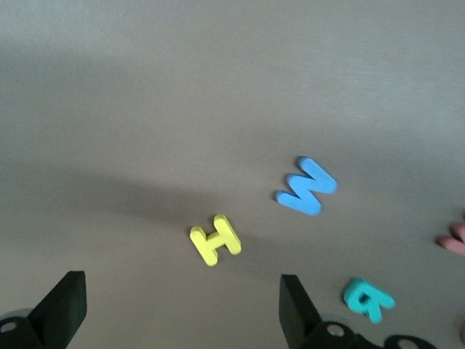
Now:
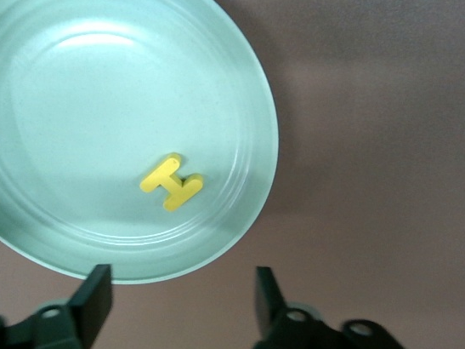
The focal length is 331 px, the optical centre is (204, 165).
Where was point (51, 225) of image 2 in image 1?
out of view
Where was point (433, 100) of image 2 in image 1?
out of view
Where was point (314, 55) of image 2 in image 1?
out of view
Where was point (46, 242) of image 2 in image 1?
out of view
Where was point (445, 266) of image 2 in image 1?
[19, 261]
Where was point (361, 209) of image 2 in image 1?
out of view
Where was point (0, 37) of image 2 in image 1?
out of view
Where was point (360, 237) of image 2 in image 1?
out of view
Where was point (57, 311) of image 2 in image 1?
on the gripper
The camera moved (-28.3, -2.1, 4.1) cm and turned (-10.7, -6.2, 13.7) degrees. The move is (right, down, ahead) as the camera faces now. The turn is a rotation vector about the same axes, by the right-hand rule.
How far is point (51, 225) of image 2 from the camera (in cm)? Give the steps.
Same point in image 1: out of view, so can't triangulate
Estimated depth ~ 23.4 cm
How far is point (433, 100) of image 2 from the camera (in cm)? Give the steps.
Same point in image 1: out of view, so can't triangulate
Estimated depth ~ 19.2 cm
